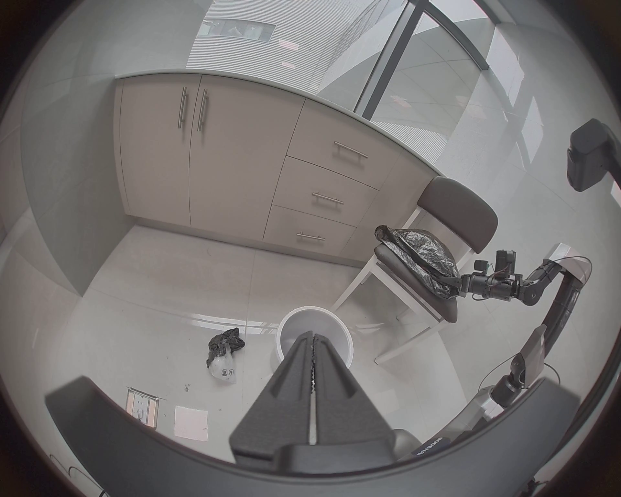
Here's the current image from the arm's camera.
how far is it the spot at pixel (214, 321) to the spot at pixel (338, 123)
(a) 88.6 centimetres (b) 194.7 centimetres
a
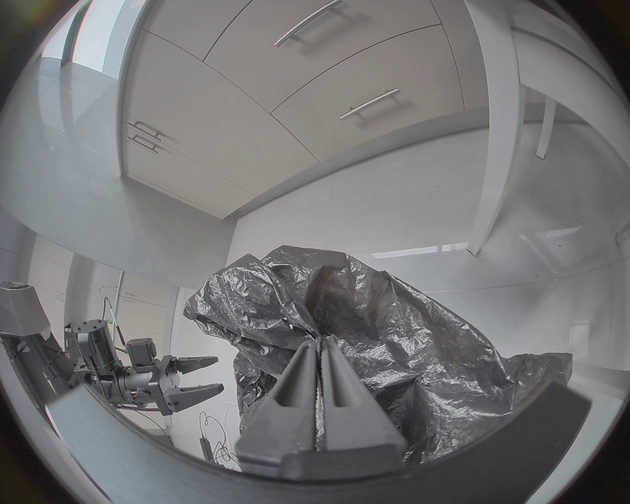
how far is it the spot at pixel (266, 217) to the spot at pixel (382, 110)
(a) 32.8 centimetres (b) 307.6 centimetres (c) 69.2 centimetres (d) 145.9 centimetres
c
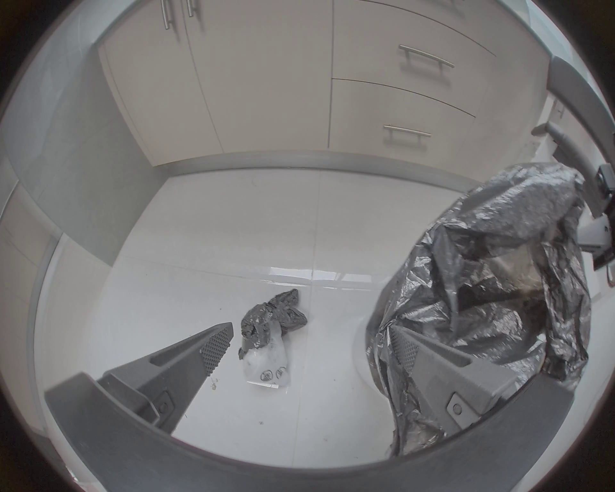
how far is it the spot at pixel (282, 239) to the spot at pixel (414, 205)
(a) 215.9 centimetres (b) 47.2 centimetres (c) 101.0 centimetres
b
